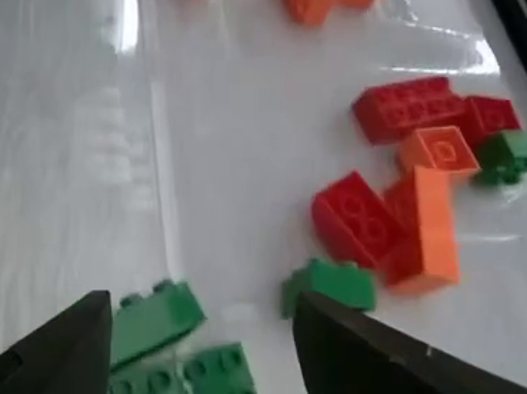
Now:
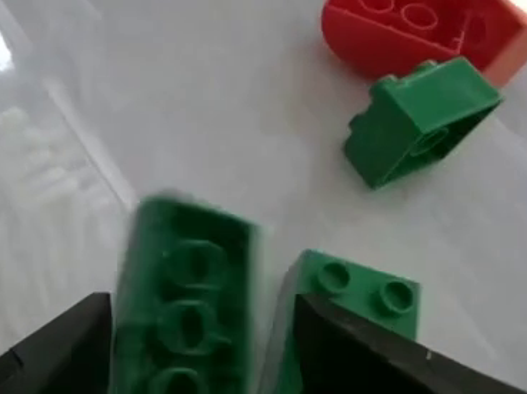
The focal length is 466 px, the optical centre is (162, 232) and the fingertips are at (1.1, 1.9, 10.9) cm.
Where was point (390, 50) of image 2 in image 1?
[345, 241]
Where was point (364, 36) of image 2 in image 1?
[332, 227]
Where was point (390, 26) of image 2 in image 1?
[351, 230]
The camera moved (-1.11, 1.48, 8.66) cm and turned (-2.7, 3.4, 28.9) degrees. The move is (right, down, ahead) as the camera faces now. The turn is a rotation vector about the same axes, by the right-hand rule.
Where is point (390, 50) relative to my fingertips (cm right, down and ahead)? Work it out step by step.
Match in image 1: (345, 241)
Lens distortion: small
Corrected for the turn = (345, 241) rotated by (2.7, -3.4, -28.9) degrees = (292, 139)
Shift in x = 292 - 390 = -98 px
Pixels from centre = 292 - 162 = 130 px
Depth = (focal length * move right - pixels from centre * move ahead) / shift = (466 * (-1.11) - 130 * 8.66) / (-98) = (-517.26 - 1125.8) / (-98) = -1643.06 / (-98) = 16.8 cm
Right of the camera = (x - centre x) * depth / focal length = (390 - 162) * 16.8 / 466 = 8.2 cm
Down from the camera = (y - centre y) * depth / focal length = (50 - 232) * 16.8 / 466 = -6.6 cm
Offset = (right, down, depth) - fingertips = (8.2, -6.6, 16.8) - (1.1, 1.9, 10.9) = (7.1, -8.5, 5.9) cm
Is that point where the fingertips would close? no
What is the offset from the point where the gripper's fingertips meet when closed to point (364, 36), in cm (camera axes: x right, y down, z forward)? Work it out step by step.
Match in image 1: (332, 227)
Lens distortion: small
Corrected for the turn = (332, 227) rotated by (2.7, -3.4, -28.9) degrees = (275, 132)
Shift in y = 132 - 36 = 96 px
Pixels from centre = 132 - 232 = -100 px
Depth = (focal length * move down - pixels from centre * move ahead) / shift = (466 * 1.48 - (-100) * 8.66) / 96 = (689.68 - (-866)) / 96 = 1555.68 / 96 = 16.2 cm
Right of the camera = (x - centre x) * depth / focal length = (364 - 162) * 16.2 / 466 = 7.0 cm
Down from the camera = (y - centre y) * depth / focal length = (36 - 232) * 16.2 / 466 = -6.8 cm
Offset = (right, down, depth) - fingertips = (7.0, -6.8, 16.2) - (1.1, 1.9, 10.9) = (5.9, -8.7, 5.3) cm
Is that point where the fingertips would close? no
